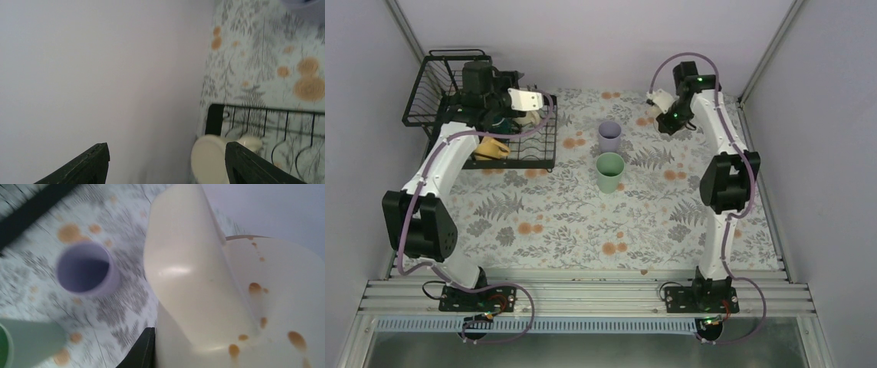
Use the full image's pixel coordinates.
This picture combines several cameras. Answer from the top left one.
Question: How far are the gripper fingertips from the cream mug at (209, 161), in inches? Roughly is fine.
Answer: Roughly 10 inches.

